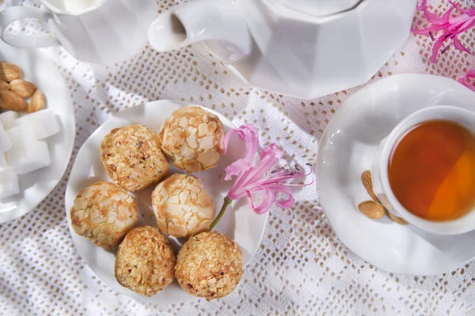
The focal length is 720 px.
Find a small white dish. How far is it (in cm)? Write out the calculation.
Pixel: (213, 182)
Edge pixels: (74, 163), (260, 238)
Apparent span = √((260 - 74)² + (238 - 163)²) = 201 px
Real span ≈ 15.9 cm
Depth = focal length · real span / apparent span = 720 · 15.9 / 201 = 57.0 cm
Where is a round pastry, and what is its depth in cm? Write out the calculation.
Pixel: (133, 157)
Edge pixels: (109, 133), (157, 181)
Apparent span = √((157 - 109)² + (181 - 133)²) = 68 px
Real span ≈ 5.1 cm
Depth = focal length · real span / apparent span = 720 · 5.1 / 68 = 54.0 cm
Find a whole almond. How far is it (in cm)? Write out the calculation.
Pixel: (371, 209)
Edge pixels: (358, 205), (383, 213)
Apparent span = √((383 - 358)² + (213 - 205)²) = 26 px
Real span ≈ 2.0 cm
Depth = focal length · real span / apparent span = 720 · 2.0 / 26 = 55.4 cm
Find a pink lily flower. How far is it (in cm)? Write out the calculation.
Pixel: (259, 174)
Edge pixels: (237, 128), (280, 207)
Apparent span = √((280 - 237)² + (207 - 128)²) = 90 px
Real span ≈ 6.9 cm
Depth = focal length · real span / apparent span = 720 · 6.9 / 90 = 55.2 cm
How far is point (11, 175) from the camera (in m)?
0.56
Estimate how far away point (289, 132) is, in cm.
58.7
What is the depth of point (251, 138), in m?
0.55
